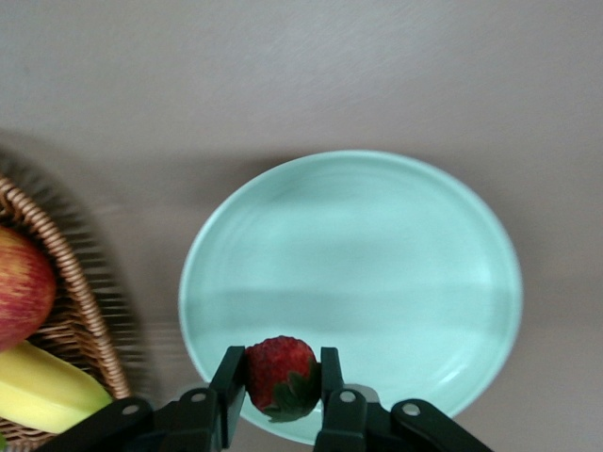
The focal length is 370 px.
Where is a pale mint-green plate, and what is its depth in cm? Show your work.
Location: (376, 263)
Opposite edges: (189, 251), (522, 300)
Size in the image = √((522 - 189)² + (300 - 251)²) = 337 px
Actual size ≈ 18.9 cm
Distance from the camera = focal length × actual size / size in the image = 370 × 18.9 / 337 = 20.8 cm
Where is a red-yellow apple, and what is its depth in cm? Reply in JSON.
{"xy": [16, 295], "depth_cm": 18.3}
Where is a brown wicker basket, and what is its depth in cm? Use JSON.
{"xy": [70, 273], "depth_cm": 19.9}
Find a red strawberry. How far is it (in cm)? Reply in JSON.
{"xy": [282, 376], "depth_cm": 13.9}
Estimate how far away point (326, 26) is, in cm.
18.9
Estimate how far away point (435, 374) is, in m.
0.240
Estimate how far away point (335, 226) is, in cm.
21.8
